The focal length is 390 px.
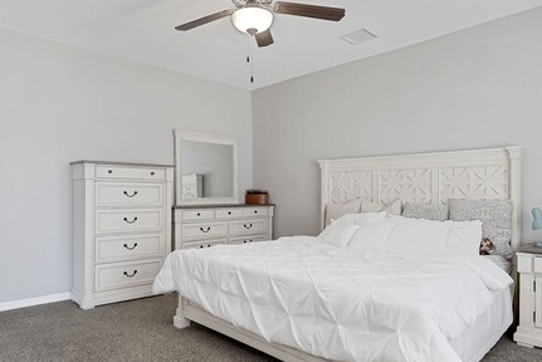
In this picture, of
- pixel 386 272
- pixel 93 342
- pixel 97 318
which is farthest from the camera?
pixel 97 318

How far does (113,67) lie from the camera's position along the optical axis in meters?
4.45

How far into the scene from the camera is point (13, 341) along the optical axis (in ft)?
9.42

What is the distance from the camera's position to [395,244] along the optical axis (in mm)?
3342

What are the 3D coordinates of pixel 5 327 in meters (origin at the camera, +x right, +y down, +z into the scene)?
(-2.26, 1.25, 3.16)

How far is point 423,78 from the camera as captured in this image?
4.12 meters

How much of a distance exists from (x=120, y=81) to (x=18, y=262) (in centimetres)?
225

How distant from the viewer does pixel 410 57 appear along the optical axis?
4.22 meters

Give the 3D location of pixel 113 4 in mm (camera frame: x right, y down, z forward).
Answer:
(-1323, -1480, 3254)

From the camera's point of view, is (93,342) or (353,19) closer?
(93,342)

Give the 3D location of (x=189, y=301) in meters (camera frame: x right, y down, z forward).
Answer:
(-0.68, 0.99, 3.15)

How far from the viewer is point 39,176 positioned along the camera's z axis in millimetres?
3875

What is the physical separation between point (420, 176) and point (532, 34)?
1495 mm

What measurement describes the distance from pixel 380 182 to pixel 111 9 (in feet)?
10.3

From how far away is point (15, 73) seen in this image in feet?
12.3

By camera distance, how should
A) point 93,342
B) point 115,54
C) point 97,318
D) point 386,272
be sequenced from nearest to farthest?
1. point 386,272
2. point 93,342
3. point 97,318
4. point 115,54

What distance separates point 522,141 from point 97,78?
4.26 m

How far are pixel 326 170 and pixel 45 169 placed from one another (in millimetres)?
3141

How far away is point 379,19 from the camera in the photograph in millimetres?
3624

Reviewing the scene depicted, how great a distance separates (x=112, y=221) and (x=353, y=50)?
10.5 ft

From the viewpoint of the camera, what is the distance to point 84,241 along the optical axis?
12.3 ft

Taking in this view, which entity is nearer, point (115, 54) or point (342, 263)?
point (342, 263)

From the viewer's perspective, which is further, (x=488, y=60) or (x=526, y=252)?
(x=488, y=60)
